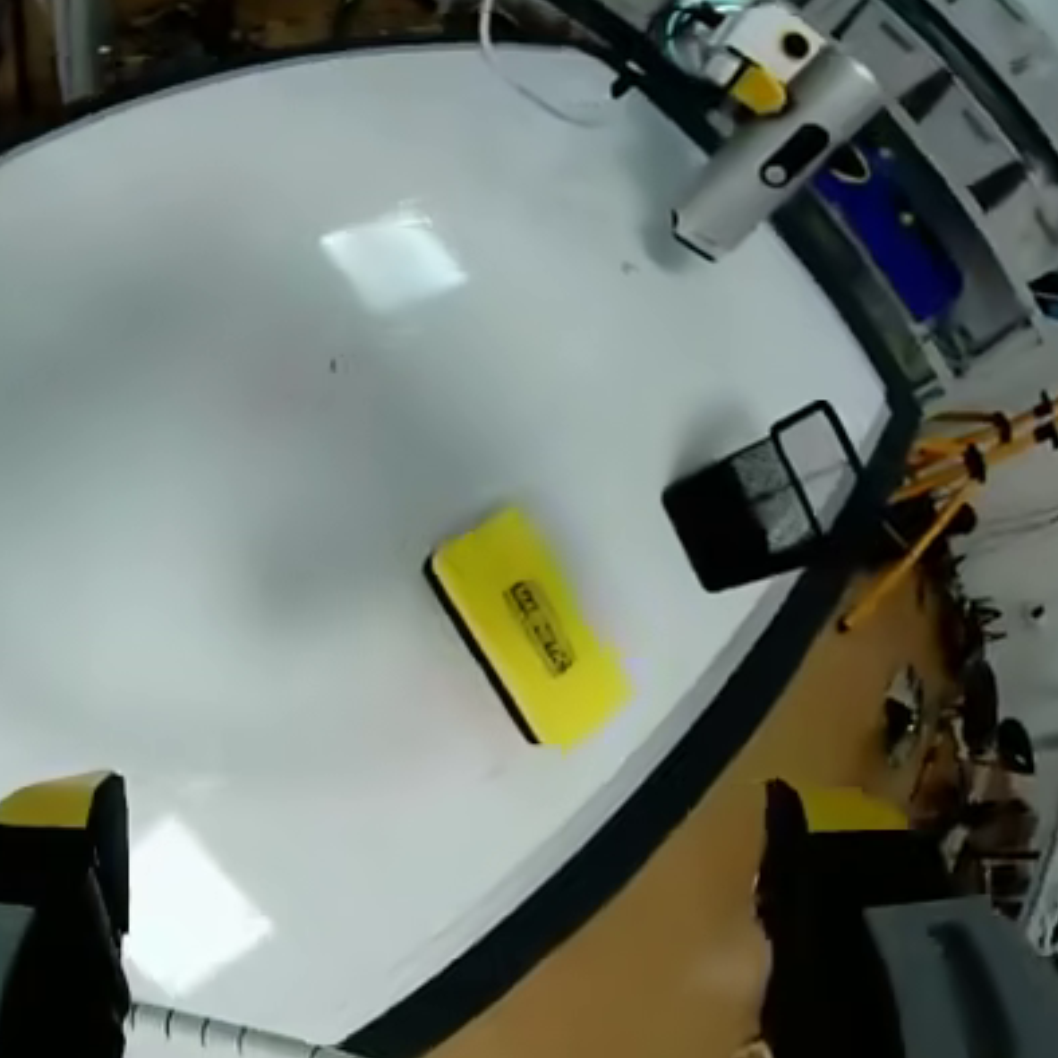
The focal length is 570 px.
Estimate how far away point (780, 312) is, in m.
0.440
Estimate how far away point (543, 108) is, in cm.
41.7
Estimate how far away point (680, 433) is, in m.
0.347
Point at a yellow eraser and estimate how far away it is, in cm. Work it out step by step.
Pixel: (506, 594)
Opposite edges: (481, 662), (577, 601)
Span in the image = √((577 − 481)² + (662 − 601)²) = 114 px
Actual span ≈ 5.3 cm
Distance from the camera = focal length × actual span / span in the image = 570 × 5.3 / 114 = 26.5 cm
